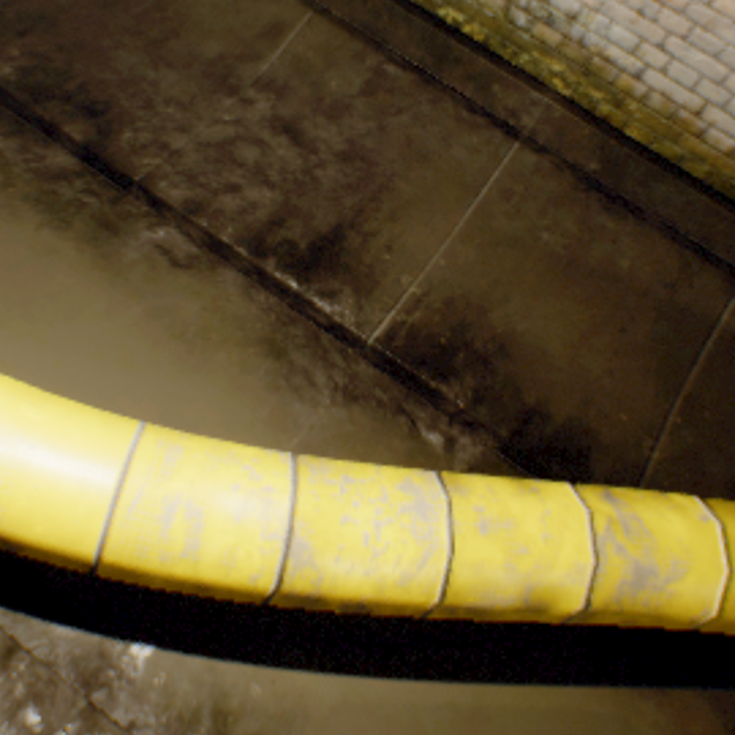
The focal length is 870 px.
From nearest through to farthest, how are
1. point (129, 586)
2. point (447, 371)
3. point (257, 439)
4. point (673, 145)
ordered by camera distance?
point (129, 586) → point (257, 439) → point (447, 371) → point (673, 145)

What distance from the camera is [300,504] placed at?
2.53m

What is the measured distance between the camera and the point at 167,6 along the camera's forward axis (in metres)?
4.23

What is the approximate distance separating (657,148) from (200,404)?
242 centimetres

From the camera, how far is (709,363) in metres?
4.00

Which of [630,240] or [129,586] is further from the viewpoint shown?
[630,240]

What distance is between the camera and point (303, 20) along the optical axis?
424 cm

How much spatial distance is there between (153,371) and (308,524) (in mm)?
1221

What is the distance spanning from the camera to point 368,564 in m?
2.56

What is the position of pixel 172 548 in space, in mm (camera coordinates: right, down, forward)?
(-515, 460, 2444)

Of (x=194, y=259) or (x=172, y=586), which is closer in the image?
(x=172, y=586)

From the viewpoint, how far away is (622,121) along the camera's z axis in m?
4.02

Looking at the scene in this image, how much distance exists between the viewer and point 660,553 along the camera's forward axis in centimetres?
281

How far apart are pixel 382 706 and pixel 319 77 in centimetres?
280

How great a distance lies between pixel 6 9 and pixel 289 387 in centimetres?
237

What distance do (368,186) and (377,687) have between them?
7.05 ft

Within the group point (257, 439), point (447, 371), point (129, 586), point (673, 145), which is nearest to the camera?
point (129, 586)

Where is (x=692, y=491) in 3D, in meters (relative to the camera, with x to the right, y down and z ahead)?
(1.37, 0.49, 3.74)

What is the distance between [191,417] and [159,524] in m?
1.00

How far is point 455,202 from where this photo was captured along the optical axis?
4091 millimetres

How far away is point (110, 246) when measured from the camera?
146 inches

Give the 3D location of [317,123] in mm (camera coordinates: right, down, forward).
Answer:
(-242, -1209, 4133)

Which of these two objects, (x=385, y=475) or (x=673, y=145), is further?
(x=673, y=145)
